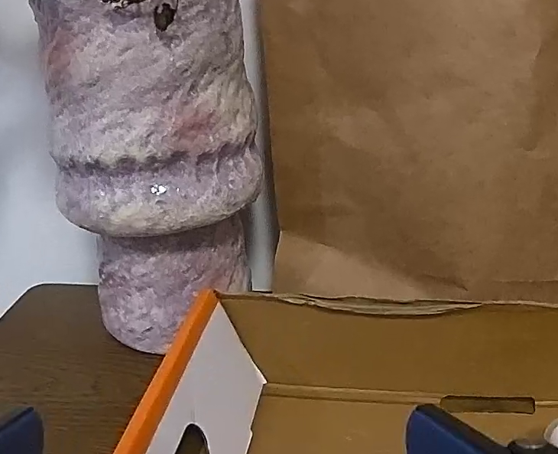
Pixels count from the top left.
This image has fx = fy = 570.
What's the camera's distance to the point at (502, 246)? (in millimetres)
~343 mm
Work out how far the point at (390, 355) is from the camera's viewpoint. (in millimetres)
~311 mm
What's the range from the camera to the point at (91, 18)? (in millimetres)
~273 mm
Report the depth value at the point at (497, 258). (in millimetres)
~346 mm
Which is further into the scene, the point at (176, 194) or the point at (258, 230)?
the point at (258, 230)
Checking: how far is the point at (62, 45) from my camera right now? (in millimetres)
~285 mm
